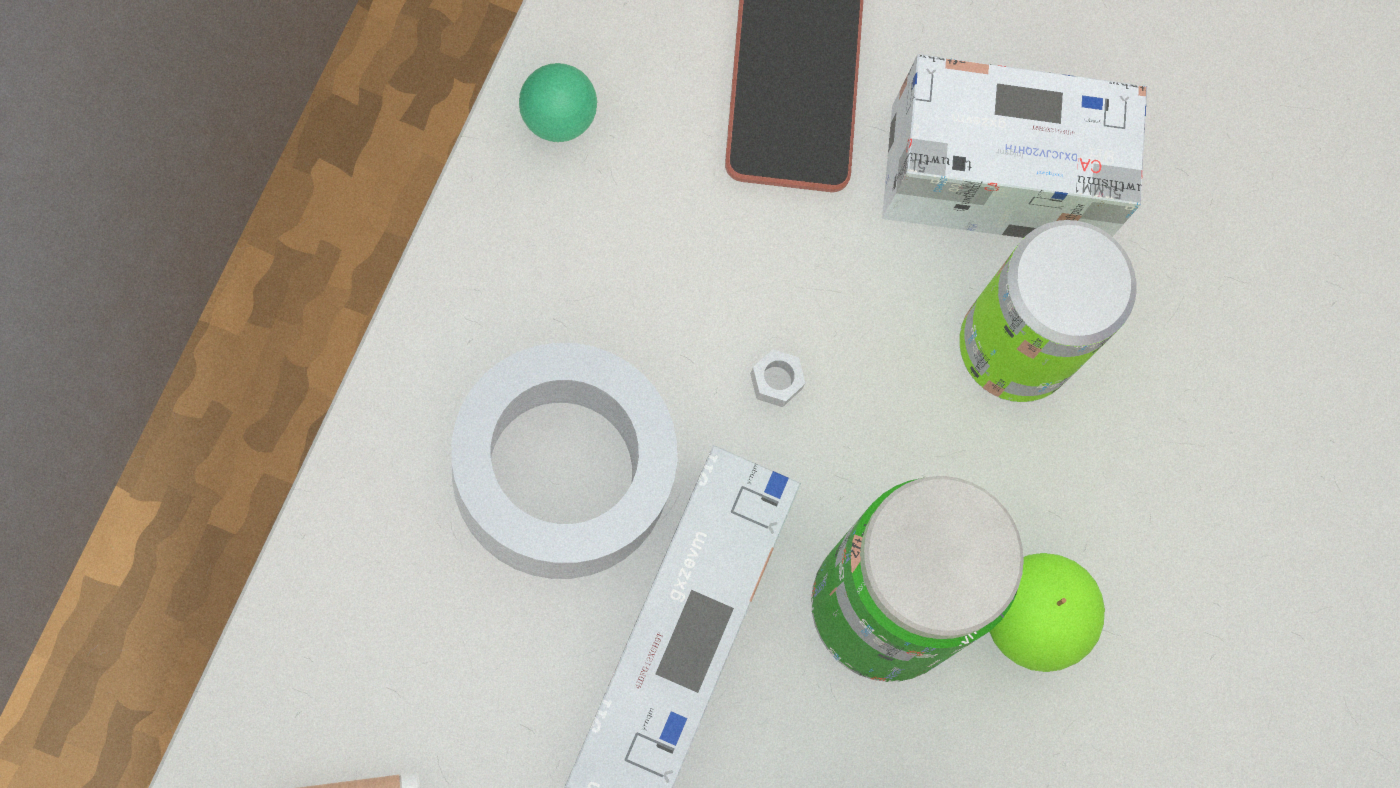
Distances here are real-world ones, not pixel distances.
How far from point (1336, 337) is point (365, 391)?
54.0cm

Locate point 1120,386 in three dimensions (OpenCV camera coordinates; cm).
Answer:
(23.2, -0.4, 122.7)

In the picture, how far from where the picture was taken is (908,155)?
1169 millimetres

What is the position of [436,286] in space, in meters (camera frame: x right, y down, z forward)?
(-0.143, -0.058, 1.201)

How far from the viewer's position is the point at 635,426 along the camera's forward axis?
114.3cm

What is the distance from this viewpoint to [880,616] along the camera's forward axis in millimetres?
1043

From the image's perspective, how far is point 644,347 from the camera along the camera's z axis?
3.952 ft

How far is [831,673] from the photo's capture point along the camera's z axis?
117.0 cm

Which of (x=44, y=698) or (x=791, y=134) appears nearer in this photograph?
(x=791, y=134)

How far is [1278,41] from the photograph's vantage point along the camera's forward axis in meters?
1.29

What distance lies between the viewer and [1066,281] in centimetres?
110.8

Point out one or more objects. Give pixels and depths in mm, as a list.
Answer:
- can [1047, 310]: 1103 mm
- ball [558, 102]: 1191 mm

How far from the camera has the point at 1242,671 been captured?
3.913 feet

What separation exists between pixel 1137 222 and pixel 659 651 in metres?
0.38

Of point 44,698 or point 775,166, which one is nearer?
point 775,166

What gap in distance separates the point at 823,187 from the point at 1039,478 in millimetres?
200

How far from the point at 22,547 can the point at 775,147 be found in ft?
2.64

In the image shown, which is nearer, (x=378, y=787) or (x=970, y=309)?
(x=378, y=787)
